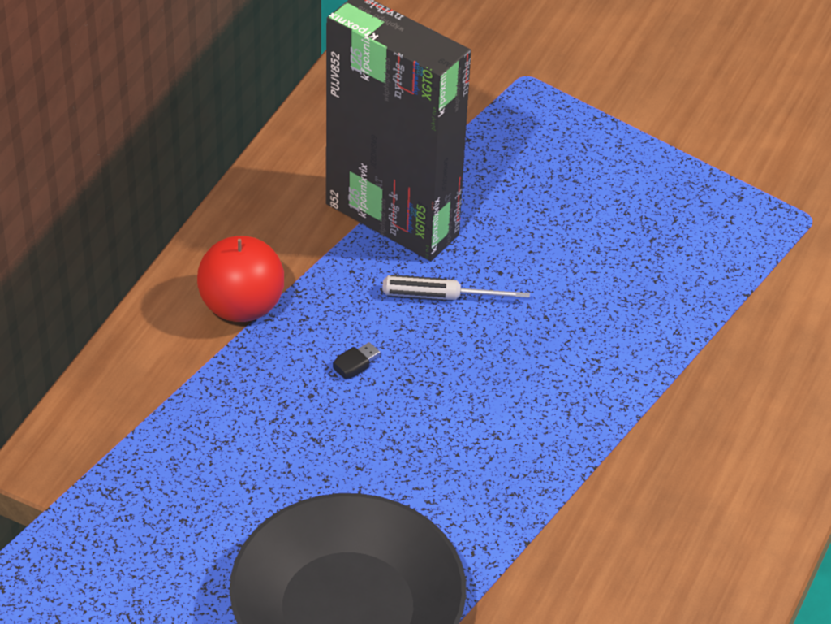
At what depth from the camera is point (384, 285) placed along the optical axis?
158.9 centimetres

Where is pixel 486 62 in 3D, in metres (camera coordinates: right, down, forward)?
(0.056, -0.198, 1.777)

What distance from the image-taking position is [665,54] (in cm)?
179.0

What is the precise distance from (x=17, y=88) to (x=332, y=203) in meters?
0.40

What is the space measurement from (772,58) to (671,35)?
8.3 cm

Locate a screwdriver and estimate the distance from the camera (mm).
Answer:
(434, 288), 1586 mm

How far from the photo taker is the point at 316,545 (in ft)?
4.71

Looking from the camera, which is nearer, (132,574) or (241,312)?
(132,574)

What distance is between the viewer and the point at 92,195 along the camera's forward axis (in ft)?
6.96

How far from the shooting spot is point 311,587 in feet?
4.65

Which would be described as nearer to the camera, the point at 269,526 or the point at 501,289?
the point at 269,526

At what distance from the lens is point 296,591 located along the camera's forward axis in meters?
1.41

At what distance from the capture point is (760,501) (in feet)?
4.86

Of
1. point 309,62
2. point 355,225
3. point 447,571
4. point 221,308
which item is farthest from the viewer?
point 309,62

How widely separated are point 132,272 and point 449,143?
2.575 feet

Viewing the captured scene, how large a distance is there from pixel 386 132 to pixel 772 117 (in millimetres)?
349

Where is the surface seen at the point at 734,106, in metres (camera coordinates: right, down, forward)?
(0.250, -0.160, 1.750)

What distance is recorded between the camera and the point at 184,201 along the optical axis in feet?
7.63
